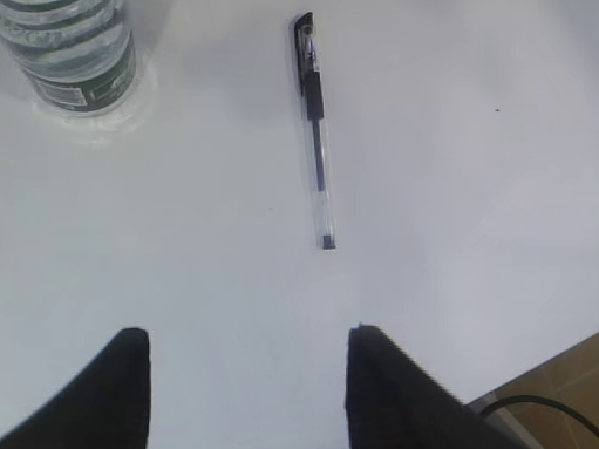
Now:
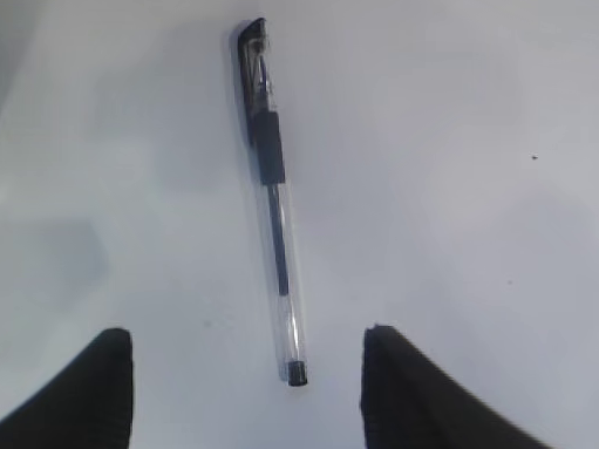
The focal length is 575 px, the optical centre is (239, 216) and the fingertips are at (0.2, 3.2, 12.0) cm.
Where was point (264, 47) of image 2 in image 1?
[312, 31]
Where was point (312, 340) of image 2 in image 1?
[339, 221]
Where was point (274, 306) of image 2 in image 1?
[314, 198]
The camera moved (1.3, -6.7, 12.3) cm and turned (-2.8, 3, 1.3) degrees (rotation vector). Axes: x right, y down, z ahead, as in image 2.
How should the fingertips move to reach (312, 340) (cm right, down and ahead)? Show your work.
Same point in image 1: (339, 221)
Lens distortion: small
Without the rotation = (339, 221) rotated by (2.8, -3, -1.3) degrees = (308, 191)
Disparity in y = 191 - 340 = -149 px
Pixels from centre = 191 - 216 = -25 px
Depth = (focal length * move down - pixels from centre * move ahead) / disparity = (575 * (-6.7) - (-25) * 12.3) / (-149) = (-3852.5 - (-307.5)) / (-149) = -3545 / (-149) = 23.8 cm
Right of the camera = (x - centre x) * depth / focal length = (312 - 239) * 23.8 / 575 = 3.0 cm
Down from the camera = (y - centre y) * depth / focal length = (340 - 216) * 23.8 / 575 = 5.1 cm
Offset = (right, down, depth) - fingertips = (3.0, 5.1, 23.8) - (0.2, 3.2, 12.0) = (2.8, 1.9, 11.8) cm
Would closing now pinch that exact spot? no
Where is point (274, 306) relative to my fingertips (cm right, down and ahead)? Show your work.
Same point in image 1: (314, 198)
Lens distortion: small
Without the rotation = (314, 198) rotated by (2.8, -3, -1.3) degrees = (283, 169)
Disparity in y = 169 - 306 = -137 px
Pixels from centre = 169 - 216 = -47 px
Depth = (focal length * move down - pixels from centre * move ahead) / disparity = (575 * (-6.7) - (-47) * 12.3) / (-137) = (-3852.5 - (-578.1)) / (-137) = -3274.4 / (-137) = 23.9 cm
Right of the camera = (x - centre x) * depth / focal length = (274 - 239) * 23.9 / 575 = 1.5 cm
Down from the camera = (y - centre y) * depth / focal length = (306 - 216) * 23.9 / 575 = 3.7 cm
Offset = (right, down, depth) - fingertips = (1.5, 3.7, 23.9) - (0.2, 3.2, 12.0) = (1.3, 0.5, 11.9) cm
Would closing now pinch that exact spot? no
